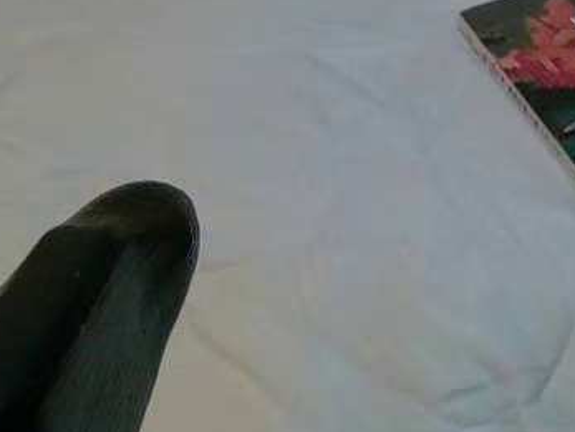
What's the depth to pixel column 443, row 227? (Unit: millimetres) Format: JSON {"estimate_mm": 299}
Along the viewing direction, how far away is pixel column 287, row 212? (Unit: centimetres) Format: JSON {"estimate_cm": 32.1}
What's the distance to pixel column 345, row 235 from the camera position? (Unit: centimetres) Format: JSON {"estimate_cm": 30.7}
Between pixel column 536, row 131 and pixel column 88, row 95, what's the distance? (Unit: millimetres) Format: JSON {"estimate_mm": 253}
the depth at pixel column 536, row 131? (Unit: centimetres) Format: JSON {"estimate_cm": 32.3}
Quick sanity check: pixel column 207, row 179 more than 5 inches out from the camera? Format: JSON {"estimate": true}
